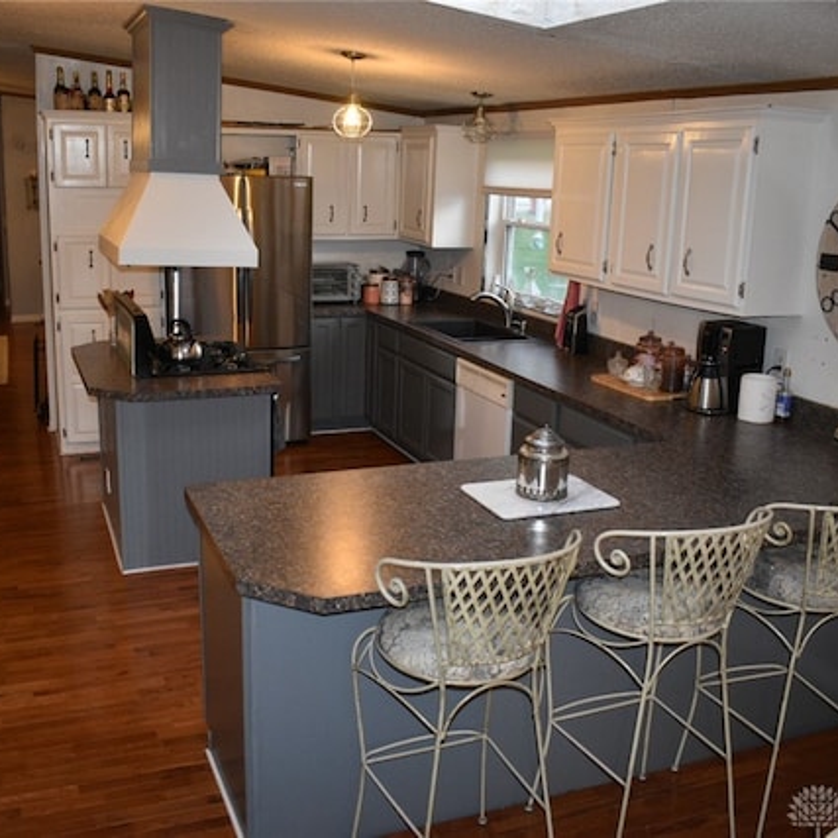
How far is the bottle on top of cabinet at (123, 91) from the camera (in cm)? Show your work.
Edges: (122, 74), (124, 113)
Actual size ~ 25.2 cm
Size in pixels = sqrt((124 - 122)**2 + (113 - 74)**2) = 39 px
Focal length ~ 990 px
Distance from the camera = focal length * actual size / size in pixels = 990 * 25.2 / 39 = 639.7 cm
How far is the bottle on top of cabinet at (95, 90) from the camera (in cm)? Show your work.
Edges: (94, 71), (94, 110)
Actual size ~ 25.1 cm
Size in pixels = 110 - 71 = 39 px
Distance from the camera = focal length * actual size / size in pixels = 990 * 25.1 / 39 = 637.2 cm
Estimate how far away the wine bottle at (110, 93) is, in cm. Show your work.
Edges: (110, 69), (110, 112)
Actual size ~ 27.5 cm
Size in pixels = 112 - 69 = 43 px
Distance from the camera = focal length * actual size / size in pixels = 990 * 27.5 / 43 = 633.1 cm
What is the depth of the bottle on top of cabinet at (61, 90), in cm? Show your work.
Edges: (60, 66), (61, 110)
Actual size ~ 28.1 cm
Size in pixels = sqrt((61 - 60)**2 + (110 - 66)**2) = 44 px
Distance from the camera = focal length * actual size / size in pixels = 990 * 28.1 / 44 = 632.2 cm
